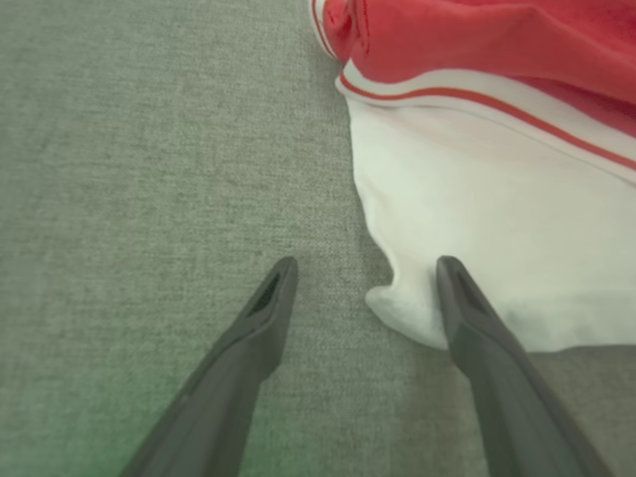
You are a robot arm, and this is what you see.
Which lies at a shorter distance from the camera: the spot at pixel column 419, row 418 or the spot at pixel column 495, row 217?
spot at pixel column 419, row 418
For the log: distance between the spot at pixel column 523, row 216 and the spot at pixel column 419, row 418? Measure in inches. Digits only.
3.0
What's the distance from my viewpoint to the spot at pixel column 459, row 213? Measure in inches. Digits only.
4.5
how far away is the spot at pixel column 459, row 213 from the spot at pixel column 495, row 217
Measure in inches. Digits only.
0.5
